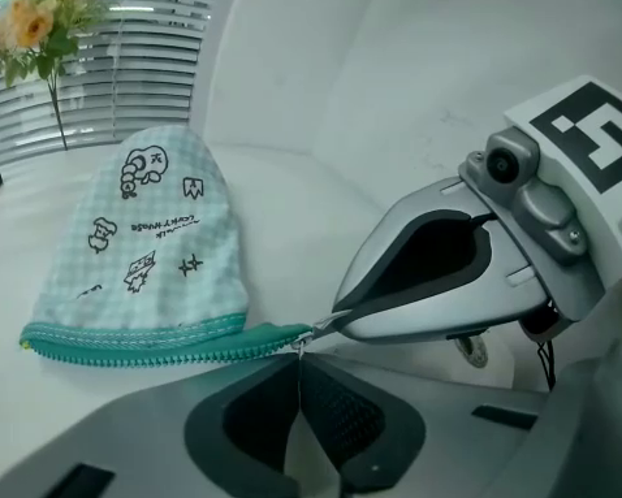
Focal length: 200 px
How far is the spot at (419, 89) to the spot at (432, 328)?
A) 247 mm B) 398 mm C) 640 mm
B) 398 mm
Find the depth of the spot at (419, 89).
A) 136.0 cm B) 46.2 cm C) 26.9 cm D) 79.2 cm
C) 26.9 cm
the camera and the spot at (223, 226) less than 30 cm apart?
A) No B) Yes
B) Yes
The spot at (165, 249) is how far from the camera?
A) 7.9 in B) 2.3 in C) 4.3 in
C) 4.3 in
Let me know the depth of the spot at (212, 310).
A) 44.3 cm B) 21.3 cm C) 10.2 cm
C) 10.2 cm
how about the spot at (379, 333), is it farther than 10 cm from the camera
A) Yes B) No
B) No
